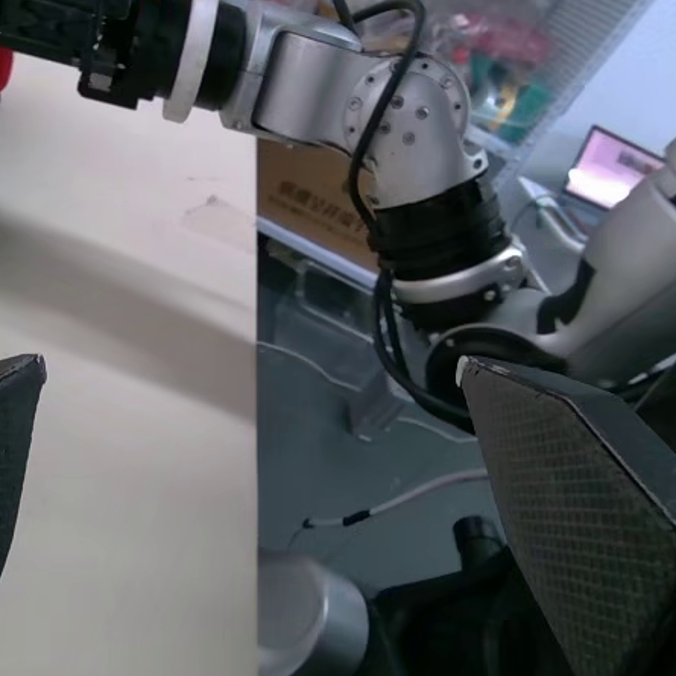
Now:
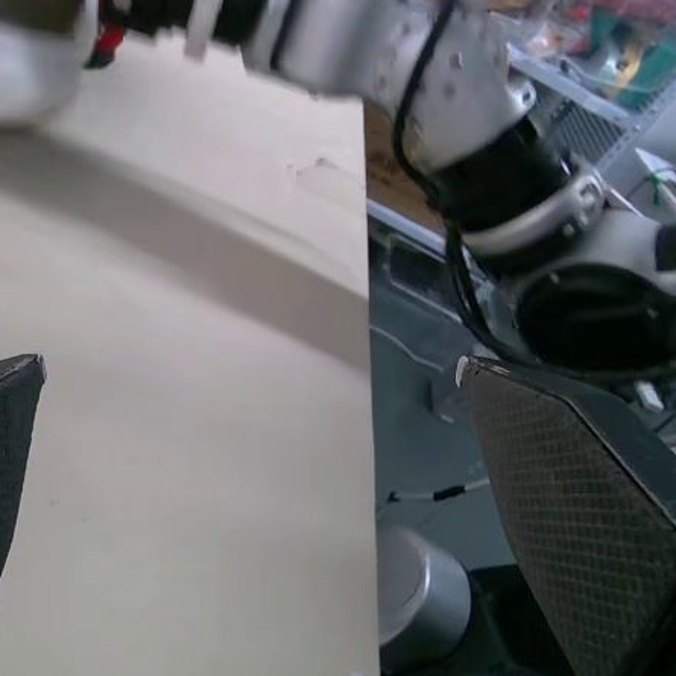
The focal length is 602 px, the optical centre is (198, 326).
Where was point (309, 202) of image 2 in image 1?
[197, 242]
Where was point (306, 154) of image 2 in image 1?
[195, 193]
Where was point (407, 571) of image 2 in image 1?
[304, 602]
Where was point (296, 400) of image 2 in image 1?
[177, 445]
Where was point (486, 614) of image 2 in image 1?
[385, 639]
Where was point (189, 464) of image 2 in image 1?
[59, 521]
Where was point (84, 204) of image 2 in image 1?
out of view
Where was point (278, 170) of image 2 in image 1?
[167, 212]
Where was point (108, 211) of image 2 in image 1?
out of view
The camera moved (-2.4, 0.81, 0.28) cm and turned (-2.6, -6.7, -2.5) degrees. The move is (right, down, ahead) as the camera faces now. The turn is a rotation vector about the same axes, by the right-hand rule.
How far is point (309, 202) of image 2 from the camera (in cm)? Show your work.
Same point in image 1: (197, 242)
Lens distortion: small
Corrected for the turn = (197, 242) rotated by (2.6, 6.7, 2.5) degrees = (272, 215)
Parallax in x = 272 - 309 = -37 px
Pixels from centre = 272 - 198 = 74 px
Depth = (focal length * move right - pixels from centre * move ahead) / parallax = (602 * (-2.4) - 74 * 0.28) / (-37) = (-1444.8 - 20.72) / (-37) = -1465.52 / (-37) = 39.6 cm
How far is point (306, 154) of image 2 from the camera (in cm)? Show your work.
Same point in image 1: (195, 193)
Lens distortion: small
Corrected for the turn = (195, 193) rotated by (2.6, 6.7, 2.5) degrees = (273, 165)
Parallax in x = 273 - 306 = -33 px
Pixels from centre = 273 - 198 = 75 px
Depth = (focal length * move right - pixels from centre * move ahead) / parallax = (602 * (-2.4) - 75 * 0.28) / (-33) = (-1444.8 - 21) / (-33) = -1465.8 / (-33) = 44.4 cm
